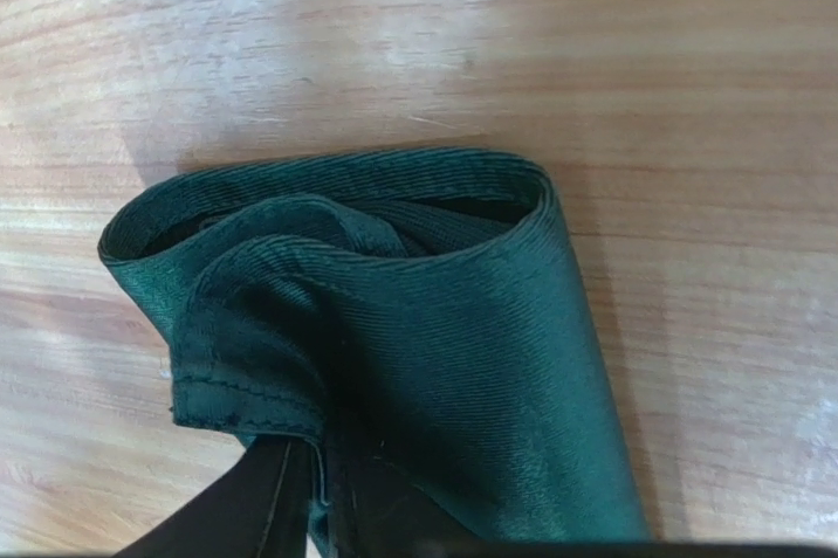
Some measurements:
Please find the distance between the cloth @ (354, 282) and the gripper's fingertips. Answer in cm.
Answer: About 4.8cm
